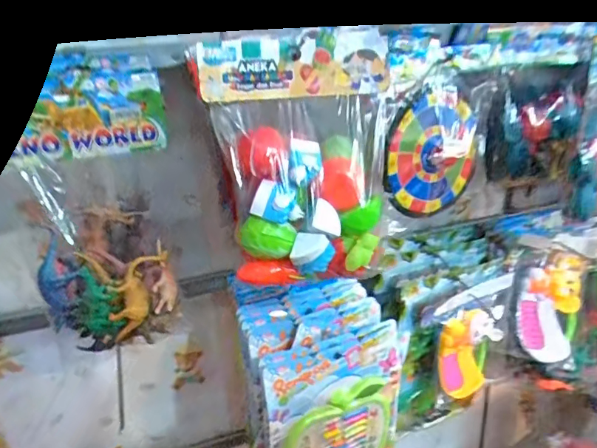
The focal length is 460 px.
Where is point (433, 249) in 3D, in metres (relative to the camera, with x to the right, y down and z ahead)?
(0.265, 0.050, 0.911)

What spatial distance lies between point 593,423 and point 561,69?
1094 mm

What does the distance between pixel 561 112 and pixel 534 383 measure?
579 millimetres

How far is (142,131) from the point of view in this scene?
51.7 cm

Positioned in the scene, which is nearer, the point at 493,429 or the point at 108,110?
the point at 108,110

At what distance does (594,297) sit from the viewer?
0.902 m

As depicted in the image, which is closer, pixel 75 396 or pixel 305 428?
pixel 305 428

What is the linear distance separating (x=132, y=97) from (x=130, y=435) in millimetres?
727

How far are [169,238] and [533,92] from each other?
655 mm

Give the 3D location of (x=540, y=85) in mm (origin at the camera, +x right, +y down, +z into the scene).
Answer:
(395, -226, 756)

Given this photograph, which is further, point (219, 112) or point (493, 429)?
point (493, 429)

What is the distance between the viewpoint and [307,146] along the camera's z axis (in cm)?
51.4

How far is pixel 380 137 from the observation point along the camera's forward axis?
1.822ft

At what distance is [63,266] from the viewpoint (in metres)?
0.541

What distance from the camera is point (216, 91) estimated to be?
1.600 feet

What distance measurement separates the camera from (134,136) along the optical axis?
0.517m

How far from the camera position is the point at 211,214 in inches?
32.15

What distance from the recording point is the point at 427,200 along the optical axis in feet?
2.044

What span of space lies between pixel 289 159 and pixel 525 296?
626 millimetres

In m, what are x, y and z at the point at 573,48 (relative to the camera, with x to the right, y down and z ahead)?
(0.410, -0.261, 0.690)

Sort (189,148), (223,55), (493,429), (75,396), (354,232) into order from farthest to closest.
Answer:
(493,429) → (75,396) → (189,148) → (354,232) → (223,55)

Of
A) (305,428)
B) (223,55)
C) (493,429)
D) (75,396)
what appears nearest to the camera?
(223,55)

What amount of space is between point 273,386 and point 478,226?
550 millimetres
